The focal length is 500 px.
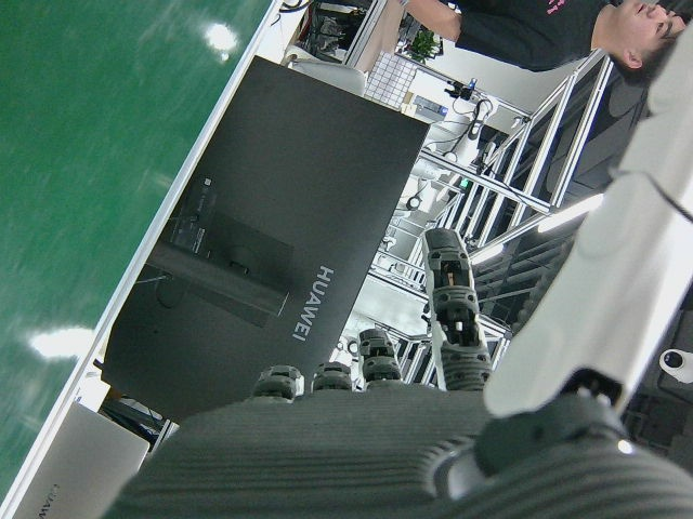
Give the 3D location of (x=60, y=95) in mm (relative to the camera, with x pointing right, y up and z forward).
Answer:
(-94, 55, 163)

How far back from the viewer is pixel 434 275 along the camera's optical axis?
0.662 ft

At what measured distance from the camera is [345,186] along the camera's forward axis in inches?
25.28

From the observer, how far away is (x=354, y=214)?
0.644 m

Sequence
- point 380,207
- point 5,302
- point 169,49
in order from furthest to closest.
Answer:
point 380,207 → point 169,49 → point 5,302

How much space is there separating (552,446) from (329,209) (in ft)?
1.945

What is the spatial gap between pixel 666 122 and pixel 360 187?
572 mm

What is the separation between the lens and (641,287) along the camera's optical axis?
6.8cm

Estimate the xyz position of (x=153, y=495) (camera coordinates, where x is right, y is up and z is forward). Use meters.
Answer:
(-0.031, -0.037, 0.079)

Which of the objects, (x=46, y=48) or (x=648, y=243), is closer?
(x=648, y=243)

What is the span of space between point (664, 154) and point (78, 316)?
253 millimetres

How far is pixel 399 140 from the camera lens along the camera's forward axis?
62.5 cm

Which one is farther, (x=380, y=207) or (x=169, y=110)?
(x=380, y=207)

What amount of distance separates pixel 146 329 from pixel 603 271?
73.5 cm

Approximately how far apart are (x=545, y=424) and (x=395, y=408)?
0.106 ft

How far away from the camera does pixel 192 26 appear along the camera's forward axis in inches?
8.93

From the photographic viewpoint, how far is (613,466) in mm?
61

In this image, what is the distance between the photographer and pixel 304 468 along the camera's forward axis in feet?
0.257

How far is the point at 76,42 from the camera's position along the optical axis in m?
0.159

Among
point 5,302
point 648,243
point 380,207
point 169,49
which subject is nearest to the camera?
point 648,243

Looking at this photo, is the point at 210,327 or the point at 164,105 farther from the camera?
the point at 210,327

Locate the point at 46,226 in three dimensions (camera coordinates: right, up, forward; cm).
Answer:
(-11.4, 1.4, 18.9)

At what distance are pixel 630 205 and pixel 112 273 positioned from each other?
252 millimetres
